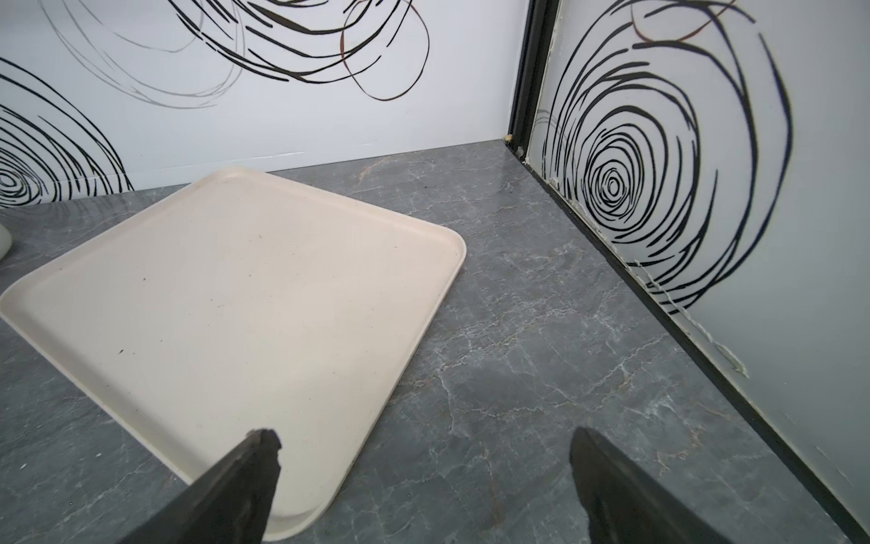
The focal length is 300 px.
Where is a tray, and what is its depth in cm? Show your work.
Pixel: (236, 291)
Edge pixels: (137, 438), (317, 188)
Apparent span = sqrt((317 - 137)^2 + (438 - 188)^2) = 308 px
Physical span ≈ 28.3 cm
Depth = focal length * physical span / apparent span = 300 * 28.3 / 308 = 27.6 cm
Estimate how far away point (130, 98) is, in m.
0.401
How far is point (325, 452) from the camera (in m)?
0.196
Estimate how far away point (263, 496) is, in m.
0.084
